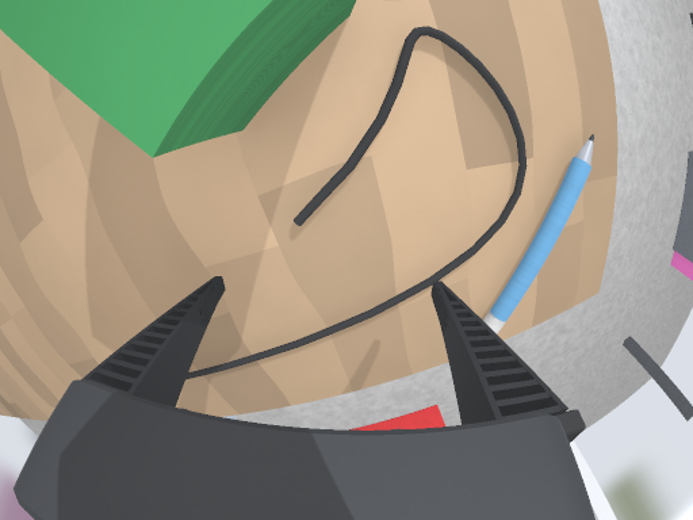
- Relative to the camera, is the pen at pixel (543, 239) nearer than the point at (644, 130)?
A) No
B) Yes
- B
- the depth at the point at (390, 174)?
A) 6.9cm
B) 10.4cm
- B
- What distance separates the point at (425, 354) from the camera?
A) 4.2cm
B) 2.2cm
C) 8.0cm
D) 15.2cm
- D
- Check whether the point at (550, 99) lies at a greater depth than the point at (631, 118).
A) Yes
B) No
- B
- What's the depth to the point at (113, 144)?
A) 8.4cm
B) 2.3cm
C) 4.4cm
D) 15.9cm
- A
